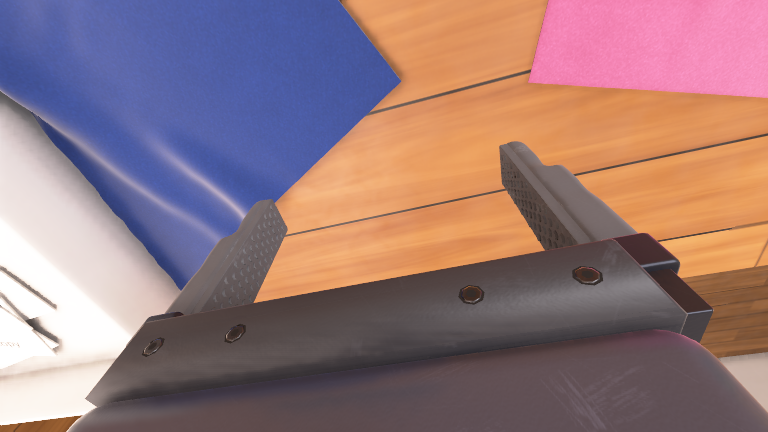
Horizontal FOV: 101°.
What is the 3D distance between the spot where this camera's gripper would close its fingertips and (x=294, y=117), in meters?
0.173

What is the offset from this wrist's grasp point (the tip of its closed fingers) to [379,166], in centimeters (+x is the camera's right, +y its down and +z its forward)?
(-0.5, -3.7, 16.0)

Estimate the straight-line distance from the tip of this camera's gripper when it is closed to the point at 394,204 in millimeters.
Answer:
185

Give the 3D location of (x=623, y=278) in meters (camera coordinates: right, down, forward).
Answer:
(0.041, 0.011, 0.055)

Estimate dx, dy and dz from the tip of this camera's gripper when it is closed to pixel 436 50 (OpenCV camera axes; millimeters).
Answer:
(43, -123, 103)

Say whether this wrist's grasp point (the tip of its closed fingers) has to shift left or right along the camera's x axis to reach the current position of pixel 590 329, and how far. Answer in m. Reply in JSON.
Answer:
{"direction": "right", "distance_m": 0.032}

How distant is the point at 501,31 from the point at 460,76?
1.70 inches

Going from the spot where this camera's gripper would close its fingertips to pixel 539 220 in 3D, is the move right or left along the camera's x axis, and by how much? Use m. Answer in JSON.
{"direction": "right", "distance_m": 0.052}

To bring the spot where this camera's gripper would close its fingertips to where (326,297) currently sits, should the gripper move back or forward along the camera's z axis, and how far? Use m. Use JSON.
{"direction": "back", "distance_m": 0.086}

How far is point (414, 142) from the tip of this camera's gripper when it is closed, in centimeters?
16.0

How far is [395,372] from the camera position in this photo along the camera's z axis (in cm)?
5.1

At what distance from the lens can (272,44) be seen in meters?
0.255

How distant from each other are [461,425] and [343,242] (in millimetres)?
333

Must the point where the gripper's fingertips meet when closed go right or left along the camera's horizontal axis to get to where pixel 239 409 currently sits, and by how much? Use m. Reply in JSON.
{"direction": "left", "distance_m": 0.024}

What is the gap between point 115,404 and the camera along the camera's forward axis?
61 millimetres

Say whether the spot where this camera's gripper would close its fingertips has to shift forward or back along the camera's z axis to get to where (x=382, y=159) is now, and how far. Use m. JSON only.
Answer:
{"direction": "forward", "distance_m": 0.156}

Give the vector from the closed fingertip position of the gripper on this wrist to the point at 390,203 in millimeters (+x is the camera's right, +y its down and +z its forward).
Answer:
(7, -1, 184)

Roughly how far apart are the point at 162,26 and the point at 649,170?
0.454 metres

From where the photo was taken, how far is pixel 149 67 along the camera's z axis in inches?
10.49

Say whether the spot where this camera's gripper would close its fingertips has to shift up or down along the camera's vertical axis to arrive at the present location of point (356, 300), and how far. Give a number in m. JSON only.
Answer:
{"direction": "down", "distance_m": 0.030}
